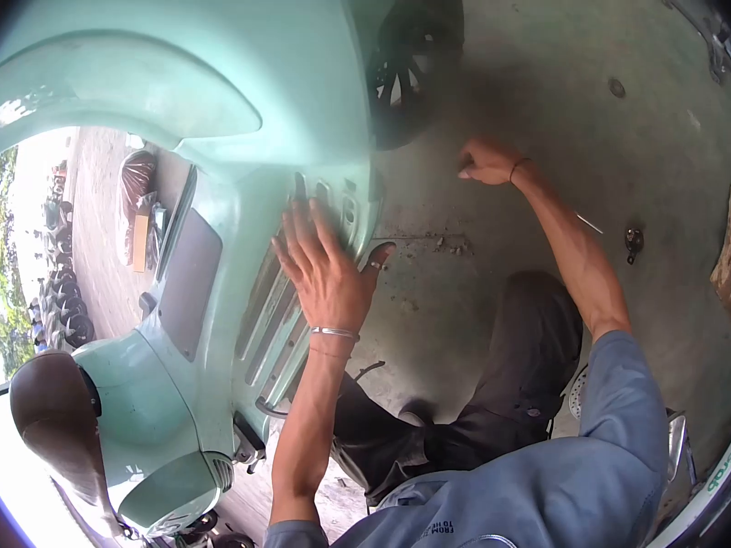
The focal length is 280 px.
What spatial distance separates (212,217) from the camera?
0.328 meters

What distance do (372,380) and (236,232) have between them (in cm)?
59.1

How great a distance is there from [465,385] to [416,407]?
155mm

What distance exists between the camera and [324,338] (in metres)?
0.325

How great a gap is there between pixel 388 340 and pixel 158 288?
590mm

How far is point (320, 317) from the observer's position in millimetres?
327

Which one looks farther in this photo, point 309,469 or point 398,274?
point 398,274

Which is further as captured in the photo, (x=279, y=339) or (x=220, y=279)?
(x=279, y=339)

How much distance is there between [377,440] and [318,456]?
23.4 centimetres

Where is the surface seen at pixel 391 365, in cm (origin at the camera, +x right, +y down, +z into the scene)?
(6.9, 24.6, 73.2)

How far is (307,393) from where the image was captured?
0.319m

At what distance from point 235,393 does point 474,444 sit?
433mm

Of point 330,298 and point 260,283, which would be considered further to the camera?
point 260,283

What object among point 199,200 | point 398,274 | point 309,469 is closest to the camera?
point 309,469

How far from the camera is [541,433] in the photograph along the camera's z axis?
36.5cm

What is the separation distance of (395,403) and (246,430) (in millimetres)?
443

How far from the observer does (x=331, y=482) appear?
3.012 feet

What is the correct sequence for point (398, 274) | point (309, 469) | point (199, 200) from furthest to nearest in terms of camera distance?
1. point (398, 274)
2. point (199, 200)
3. point (309, 469)

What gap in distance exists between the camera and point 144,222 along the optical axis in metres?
1.039

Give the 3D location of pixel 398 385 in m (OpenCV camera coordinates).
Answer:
(0.091, 0.309, 0.735)

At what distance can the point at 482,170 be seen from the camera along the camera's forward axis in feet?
1.212

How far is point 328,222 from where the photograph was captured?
30.9 centimetres

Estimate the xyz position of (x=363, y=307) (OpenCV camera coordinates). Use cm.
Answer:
(-0.3, 4.0, 33.6)
